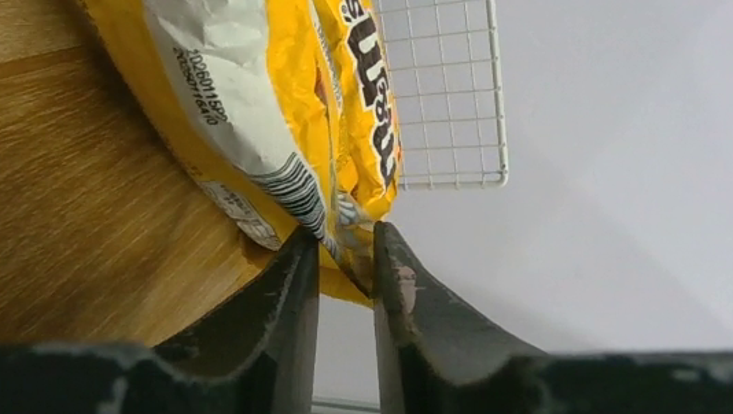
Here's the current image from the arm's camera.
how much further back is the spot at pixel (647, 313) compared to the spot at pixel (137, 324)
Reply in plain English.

The spot at pixel (647, 313) is farther by 0.655m.

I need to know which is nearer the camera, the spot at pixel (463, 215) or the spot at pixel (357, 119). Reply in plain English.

That's the spot at pixel (357, 119).

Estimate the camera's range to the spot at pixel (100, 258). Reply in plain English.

The camera is 0.132m from the spot at pixel (100, 258).

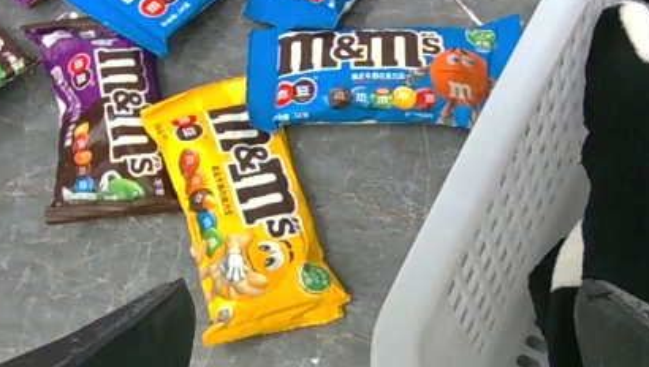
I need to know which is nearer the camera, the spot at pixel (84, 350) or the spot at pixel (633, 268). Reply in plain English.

That's the spot at pixel (84, 350).

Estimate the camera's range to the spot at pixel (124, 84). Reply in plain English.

The camera is 0.346m from the spot at pixel (124, 84).

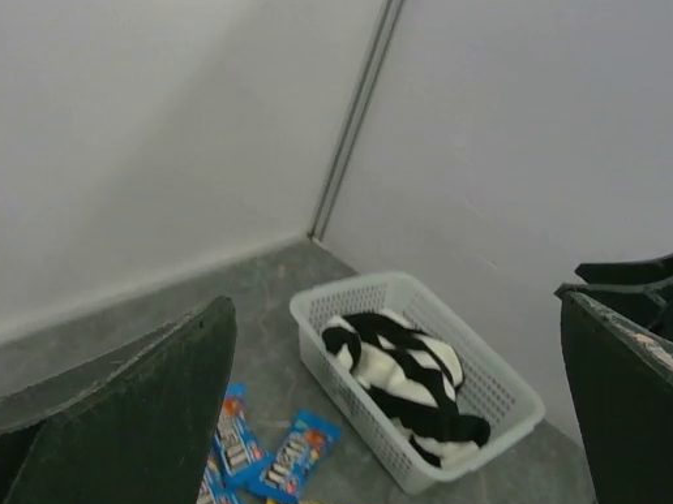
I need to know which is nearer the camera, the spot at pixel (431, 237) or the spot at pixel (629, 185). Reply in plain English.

That's the spot at pixel (629, 185).

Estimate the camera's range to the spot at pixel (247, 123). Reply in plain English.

The camera is 0.915m from the spot at pixel (247, 123).

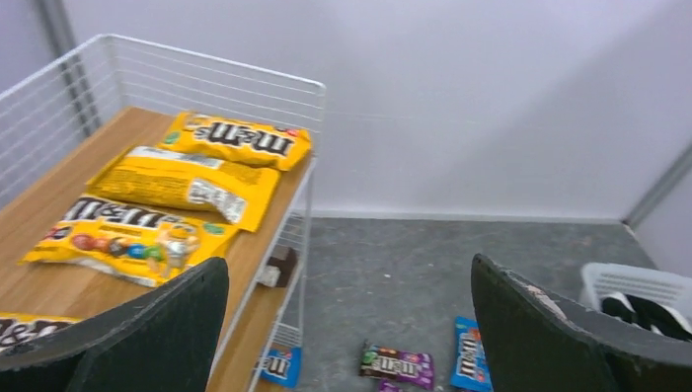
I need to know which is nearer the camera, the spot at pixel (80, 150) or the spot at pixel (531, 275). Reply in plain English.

That's the spot at pixel (80, 150).

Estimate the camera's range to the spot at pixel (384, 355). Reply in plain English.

The camera is 0.678m from the spot at pixel (384, 355).

